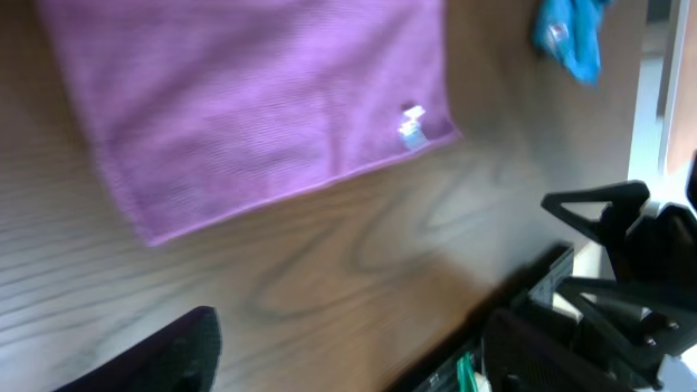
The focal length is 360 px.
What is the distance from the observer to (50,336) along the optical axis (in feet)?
0.614

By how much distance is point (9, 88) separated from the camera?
0.536 ft

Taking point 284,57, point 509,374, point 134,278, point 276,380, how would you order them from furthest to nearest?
point 276,380
point 284,57
point 134,278
point 509,374

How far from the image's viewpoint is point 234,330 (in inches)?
9.99

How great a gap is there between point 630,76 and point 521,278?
0.507 metres

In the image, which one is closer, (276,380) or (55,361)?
(55,361)

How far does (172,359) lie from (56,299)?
0.540 feet

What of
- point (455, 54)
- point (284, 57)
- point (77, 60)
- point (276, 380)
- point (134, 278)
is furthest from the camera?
point (455, 54)

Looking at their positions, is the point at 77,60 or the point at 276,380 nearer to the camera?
the point at 77,60

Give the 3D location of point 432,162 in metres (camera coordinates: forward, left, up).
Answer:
(0.364, -0.084, 0.033)

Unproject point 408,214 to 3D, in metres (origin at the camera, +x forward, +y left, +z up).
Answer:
(0.353, -0.058, -0.019)

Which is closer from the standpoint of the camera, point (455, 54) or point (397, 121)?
point (397, 121)

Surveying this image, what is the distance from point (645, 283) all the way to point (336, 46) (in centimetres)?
26.7

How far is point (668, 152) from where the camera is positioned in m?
1.045

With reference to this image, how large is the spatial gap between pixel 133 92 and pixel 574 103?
60.4 centimetres

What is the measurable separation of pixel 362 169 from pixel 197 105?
0.139 metres

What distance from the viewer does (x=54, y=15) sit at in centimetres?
16.9

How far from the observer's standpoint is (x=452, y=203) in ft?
1.309

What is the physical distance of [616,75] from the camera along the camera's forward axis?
0.665 m

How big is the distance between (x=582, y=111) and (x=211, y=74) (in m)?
0.599

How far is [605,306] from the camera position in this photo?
0.847ft

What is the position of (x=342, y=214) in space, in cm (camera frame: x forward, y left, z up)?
(30.0, 0.5, -1.6)

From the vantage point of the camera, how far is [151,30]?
0.194 metres
